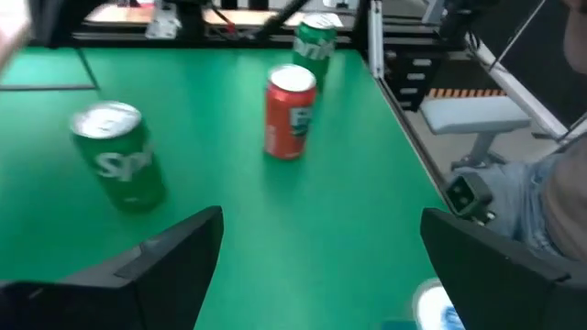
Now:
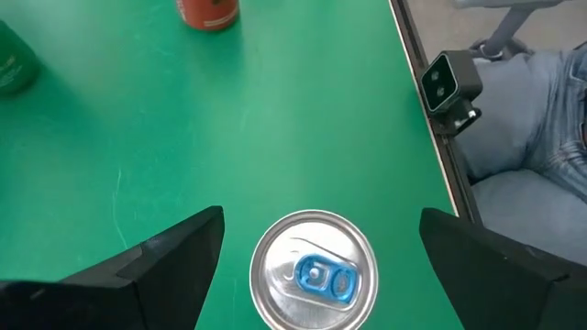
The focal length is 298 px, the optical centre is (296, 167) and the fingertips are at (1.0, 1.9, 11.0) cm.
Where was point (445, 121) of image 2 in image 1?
[469, 221]
